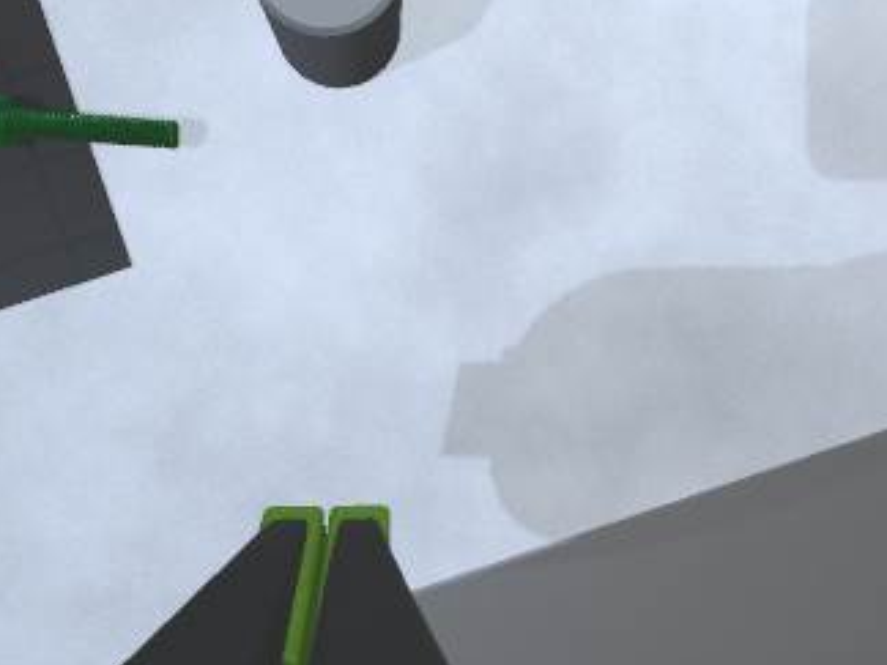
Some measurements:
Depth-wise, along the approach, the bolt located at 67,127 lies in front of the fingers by 6.9 centimetres.
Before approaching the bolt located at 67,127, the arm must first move 5.8 centimetres to the left and 5.1 centimetres up.
